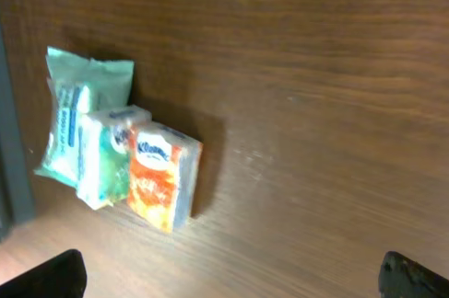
Robot, how far forward along the approach axis is the packet at (107, 125) from your fingertips (cm)? Digits only. 13.0
Robot, how far forward along the approach axis is the mint wipes pack at (88, 81) from your fingertips (cm)? Digits only. 16.7
Should the end effector go left or right so it's aligned with the mint wipes pack at (88, 81)? left
Is the packet at (107, 125) right of the gripper or left of it? left
